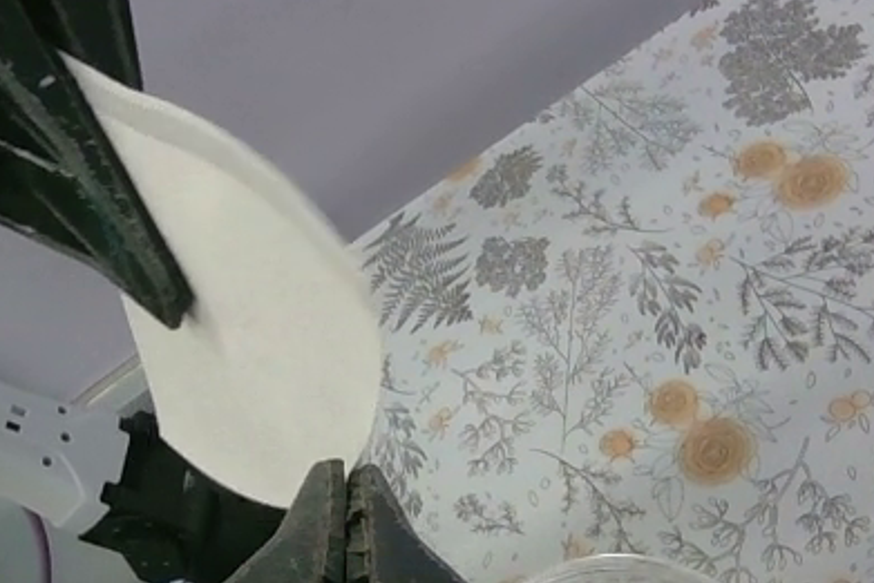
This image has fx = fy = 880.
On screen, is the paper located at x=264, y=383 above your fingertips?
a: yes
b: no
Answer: a
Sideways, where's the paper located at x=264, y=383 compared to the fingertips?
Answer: 17 mm to the left
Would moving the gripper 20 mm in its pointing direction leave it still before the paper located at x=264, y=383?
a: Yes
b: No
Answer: a
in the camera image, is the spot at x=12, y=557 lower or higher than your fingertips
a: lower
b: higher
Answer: a
